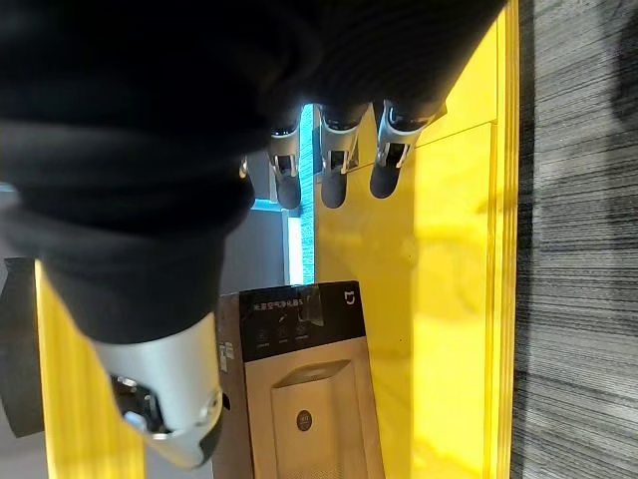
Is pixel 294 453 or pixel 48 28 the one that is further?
pixel 294 453

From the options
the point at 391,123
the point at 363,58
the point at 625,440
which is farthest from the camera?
the point at 625,440

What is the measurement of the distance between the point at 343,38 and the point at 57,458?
0.895 feet

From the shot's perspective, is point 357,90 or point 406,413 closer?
point 357,90

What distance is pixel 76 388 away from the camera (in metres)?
0.194

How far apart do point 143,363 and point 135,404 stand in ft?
0.058

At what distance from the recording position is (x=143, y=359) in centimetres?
7.1

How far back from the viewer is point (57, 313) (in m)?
0.190

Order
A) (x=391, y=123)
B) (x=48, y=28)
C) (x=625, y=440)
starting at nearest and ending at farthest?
1. (x=48, y=28)
2. (x=391, y=123)
3. (x=625, y=440)

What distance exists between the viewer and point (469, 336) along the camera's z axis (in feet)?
1.354

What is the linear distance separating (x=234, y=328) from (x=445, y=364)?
325mm

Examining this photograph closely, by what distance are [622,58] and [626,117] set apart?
8.5cm

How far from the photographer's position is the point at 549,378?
48.1 centimetres

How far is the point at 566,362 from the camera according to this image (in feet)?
1.518

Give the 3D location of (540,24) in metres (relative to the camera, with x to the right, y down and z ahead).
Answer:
(0.381, -0.373, 0.488)

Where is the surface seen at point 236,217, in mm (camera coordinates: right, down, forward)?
(-16, -7, 66)

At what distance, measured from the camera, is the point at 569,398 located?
0.459 m

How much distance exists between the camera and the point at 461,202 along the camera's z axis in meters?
0.416

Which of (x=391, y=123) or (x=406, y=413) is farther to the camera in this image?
(x=406, y=413)

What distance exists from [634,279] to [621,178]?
0.142 metres

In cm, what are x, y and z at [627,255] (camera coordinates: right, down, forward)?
(43.9, 0.8, 40.9)

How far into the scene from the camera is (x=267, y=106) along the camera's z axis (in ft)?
0.204
